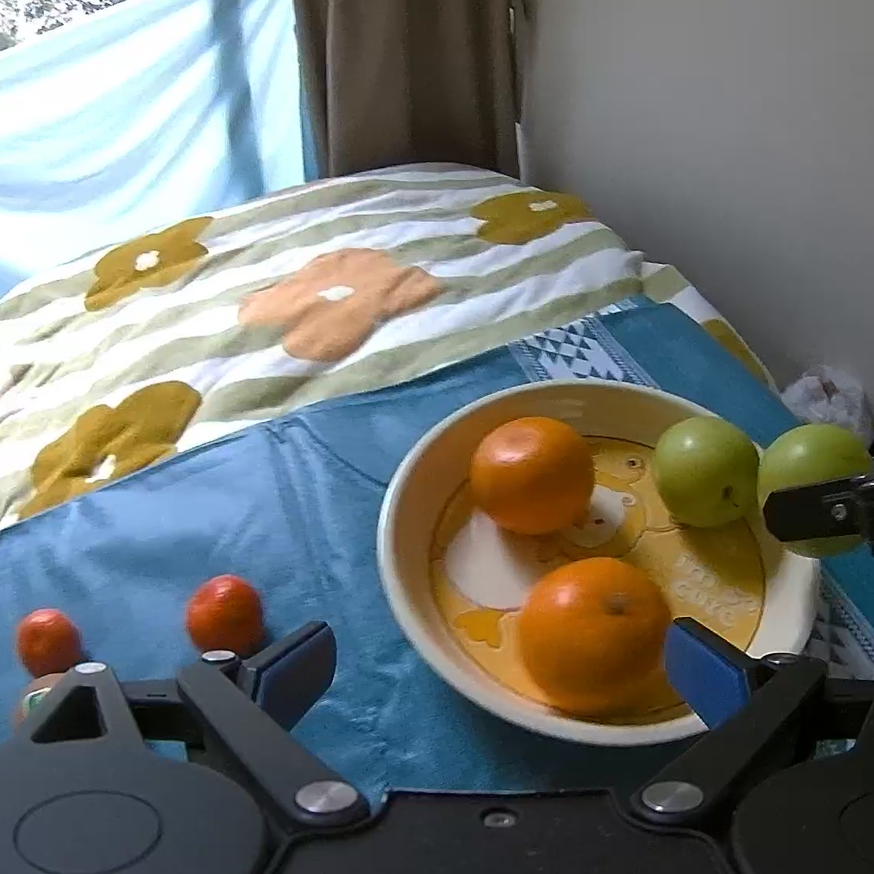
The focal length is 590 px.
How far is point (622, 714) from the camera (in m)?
0.207
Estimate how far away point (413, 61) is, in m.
1.094
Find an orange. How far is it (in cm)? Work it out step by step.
Location: (534, 466)
Endpoints: (470, 475), (593, 475)
Size in the image = 593 - 470 = 123 px
Physical size ≈ 5.6 cm
Distance from the camera = focal length · physical size / size in the image = 590 · 5.6 / 123 = 26.9 cm
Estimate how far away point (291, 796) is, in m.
0.061
